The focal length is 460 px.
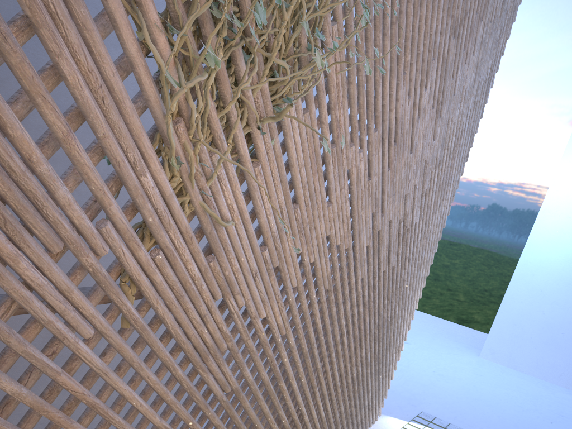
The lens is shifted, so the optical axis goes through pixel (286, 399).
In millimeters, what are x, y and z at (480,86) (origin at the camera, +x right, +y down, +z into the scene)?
(1464, -2357, 3467)

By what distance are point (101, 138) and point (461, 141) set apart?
3.53 metres

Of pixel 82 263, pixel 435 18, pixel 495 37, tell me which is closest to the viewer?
pixel 82 263

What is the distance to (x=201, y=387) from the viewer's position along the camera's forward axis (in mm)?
1722

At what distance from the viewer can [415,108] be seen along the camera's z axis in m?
2.45

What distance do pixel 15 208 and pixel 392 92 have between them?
1927mm

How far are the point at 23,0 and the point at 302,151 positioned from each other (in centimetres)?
105

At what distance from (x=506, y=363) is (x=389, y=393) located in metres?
3.72

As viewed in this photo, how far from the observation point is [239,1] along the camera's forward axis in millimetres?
1128

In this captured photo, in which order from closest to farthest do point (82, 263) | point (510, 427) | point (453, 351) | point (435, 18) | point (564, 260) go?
point (82, 263) < point (435, 18) < point (510, 427) < point (564, 260) < point (453, 351)

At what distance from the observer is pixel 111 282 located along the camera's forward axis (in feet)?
3.56

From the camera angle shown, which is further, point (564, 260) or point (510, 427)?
point (564, 260)

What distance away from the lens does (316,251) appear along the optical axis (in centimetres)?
202

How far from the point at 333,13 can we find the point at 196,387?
1326 millimetres

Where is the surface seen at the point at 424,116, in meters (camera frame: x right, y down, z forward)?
(0.79, -1.62, 2.63)

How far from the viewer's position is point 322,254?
6.85ft

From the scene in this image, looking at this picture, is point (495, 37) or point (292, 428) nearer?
point (292, 428)

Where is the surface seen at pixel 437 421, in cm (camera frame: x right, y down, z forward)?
(176, 26, 536)

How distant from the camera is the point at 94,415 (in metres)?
1.28

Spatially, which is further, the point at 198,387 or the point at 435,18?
the point at 435,18

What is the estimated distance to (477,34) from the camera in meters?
2.92

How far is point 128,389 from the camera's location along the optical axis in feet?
4.20

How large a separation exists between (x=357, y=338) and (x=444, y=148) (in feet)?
5.03
